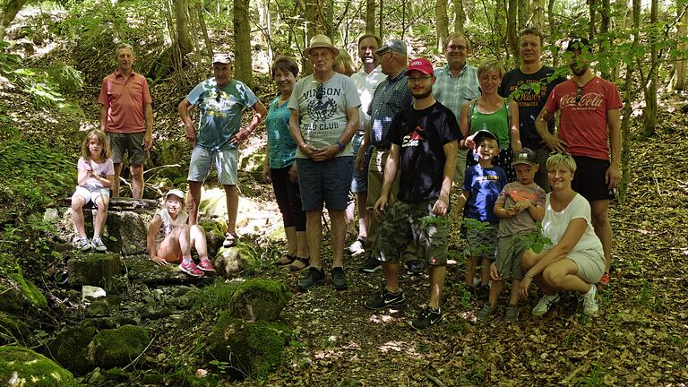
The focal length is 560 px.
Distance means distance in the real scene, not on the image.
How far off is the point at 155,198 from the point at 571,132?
6.23 m

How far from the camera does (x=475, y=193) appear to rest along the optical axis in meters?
4.83

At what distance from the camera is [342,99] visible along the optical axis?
5.20 m

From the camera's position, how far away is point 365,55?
6.03 meters

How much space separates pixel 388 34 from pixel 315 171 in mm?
12759

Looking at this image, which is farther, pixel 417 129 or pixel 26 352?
pixel 417 129

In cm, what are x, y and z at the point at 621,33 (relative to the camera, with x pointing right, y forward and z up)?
(235, 479, 136)

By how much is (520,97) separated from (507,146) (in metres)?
0.47

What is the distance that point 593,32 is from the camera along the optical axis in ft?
20.6

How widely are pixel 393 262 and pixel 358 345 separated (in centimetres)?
76

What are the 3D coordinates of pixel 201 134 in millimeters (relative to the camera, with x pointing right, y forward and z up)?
(-1653, 6527, 679)

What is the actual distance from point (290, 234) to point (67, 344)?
7.94 ft

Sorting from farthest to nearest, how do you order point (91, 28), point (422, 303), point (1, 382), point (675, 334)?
point (91, 28) → point (422, 303) → point (675, 334) → point (1, 382)

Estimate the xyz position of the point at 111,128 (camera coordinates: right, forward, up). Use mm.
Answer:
(-3106, 7539, 868)

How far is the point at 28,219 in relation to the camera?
6.70 meters

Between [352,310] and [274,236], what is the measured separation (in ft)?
9.11

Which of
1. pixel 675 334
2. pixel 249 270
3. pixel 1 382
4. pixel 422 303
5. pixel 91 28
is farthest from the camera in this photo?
pixel 91 28

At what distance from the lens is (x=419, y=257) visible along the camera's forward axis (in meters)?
4.61

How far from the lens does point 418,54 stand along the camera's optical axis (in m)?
15.9

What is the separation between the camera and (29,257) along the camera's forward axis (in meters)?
6.13

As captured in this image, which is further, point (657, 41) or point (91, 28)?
point (91, 28)

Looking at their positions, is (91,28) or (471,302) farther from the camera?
(91,28)

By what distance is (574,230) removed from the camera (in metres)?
4.29
